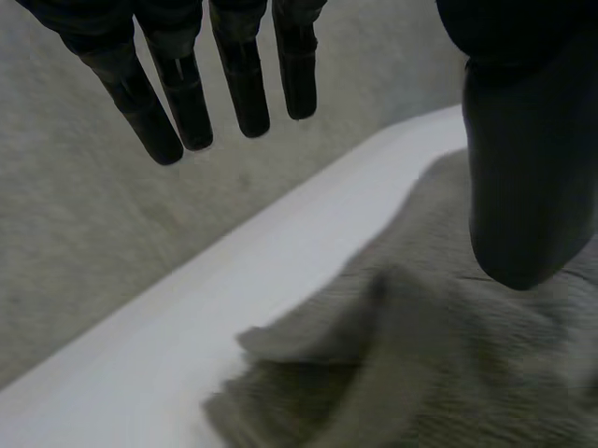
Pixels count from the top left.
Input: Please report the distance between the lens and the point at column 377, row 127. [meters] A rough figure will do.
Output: 0.97
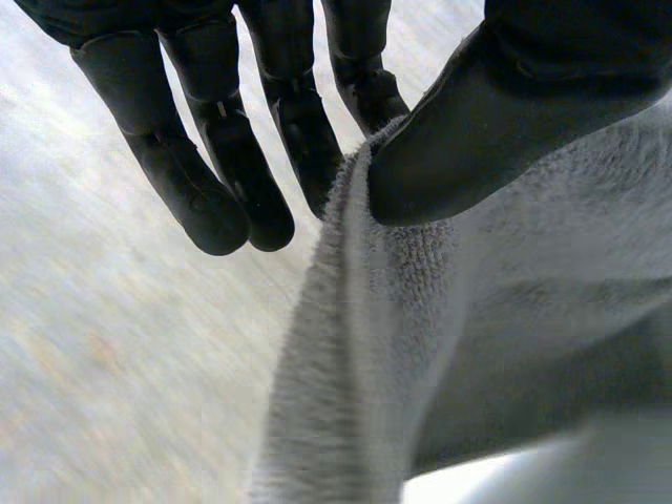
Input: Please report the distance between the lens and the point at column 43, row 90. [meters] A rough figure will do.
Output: 0.62
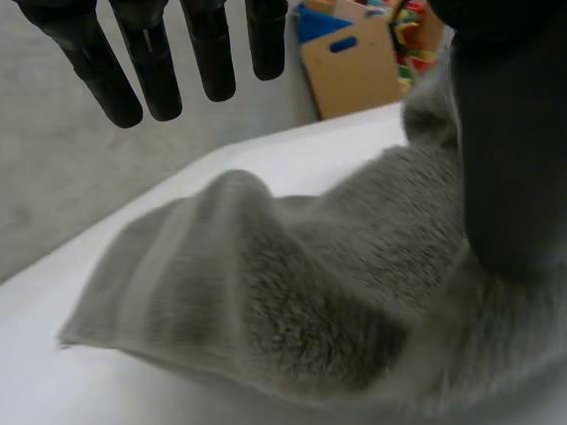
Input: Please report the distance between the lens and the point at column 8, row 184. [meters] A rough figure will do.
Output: 0.55
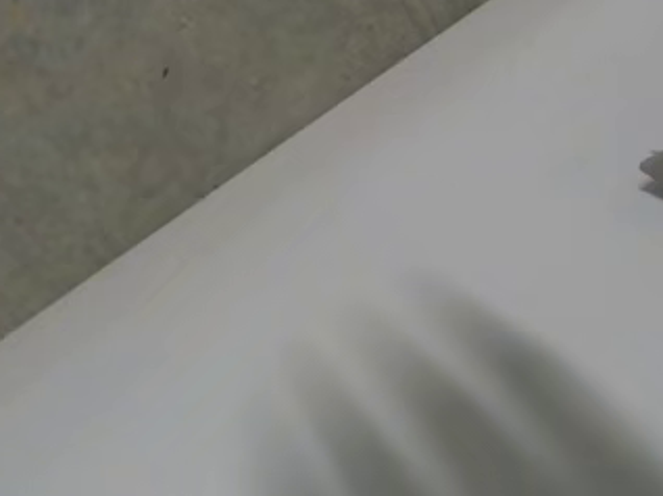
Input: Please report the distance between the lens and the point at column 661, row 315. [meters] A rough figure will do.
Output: 0.23
